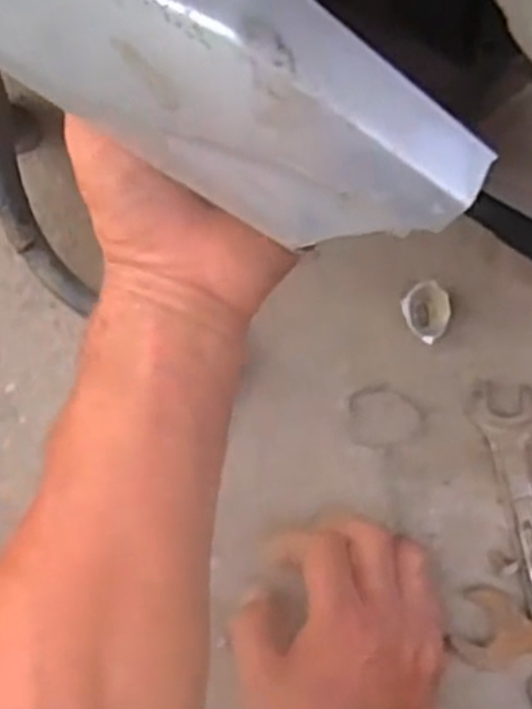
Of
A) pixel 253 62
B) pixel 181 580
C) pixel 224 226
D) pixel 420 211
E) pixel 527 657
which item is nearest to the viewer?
pixel 253 62

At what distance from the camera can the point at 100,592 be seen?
0.305 meters

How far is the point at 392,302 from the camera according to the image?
0.561 metres

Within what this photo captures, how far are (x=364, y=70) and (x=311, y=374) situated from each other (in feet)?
1.067

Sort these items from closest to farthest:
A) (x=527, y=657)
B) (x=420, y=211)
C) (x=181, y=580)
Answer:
(x=420, y=211) < (x=181, y=580) < (x=527, y=657)

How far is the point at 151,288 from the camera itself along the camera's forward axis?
14.10 inches

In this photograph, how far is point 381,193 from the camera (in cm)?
26.1

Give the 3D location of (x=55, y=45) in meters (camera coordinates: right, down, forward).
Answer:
(-0.062, -0.091, 0.268)

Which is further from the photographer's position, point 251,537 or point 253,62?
point 251,537

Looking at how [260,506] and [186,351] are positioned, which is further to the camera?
[260,506]

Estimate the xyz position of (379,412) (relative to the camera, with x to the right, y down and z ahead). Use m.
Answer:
(0.068, 0.035, 0.552)

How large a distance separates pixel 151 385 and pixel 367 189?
4.71 inches

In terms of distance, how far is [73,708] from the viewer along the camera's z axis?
28.6 cm

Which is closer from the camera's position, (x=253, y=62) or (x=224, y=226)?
(x=253, y=62)

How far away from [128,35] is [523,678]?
1.379ft

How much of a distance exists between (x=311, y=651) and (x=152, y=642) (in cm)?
17.9

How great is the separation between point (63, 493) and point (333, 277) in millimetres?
280

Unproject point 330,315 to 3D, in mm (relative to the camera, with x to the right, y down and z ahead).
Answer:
(39, -24, 560)

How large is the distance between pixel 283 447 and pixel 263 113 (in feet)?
1.058

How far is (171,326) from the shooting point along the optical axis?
1.157 ft

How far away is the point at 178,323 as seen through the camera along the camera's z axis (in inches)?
13.93

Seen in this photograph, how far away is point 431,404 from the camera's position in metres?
0.555

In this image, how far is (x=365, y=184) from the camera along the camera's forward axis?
0.260 metres
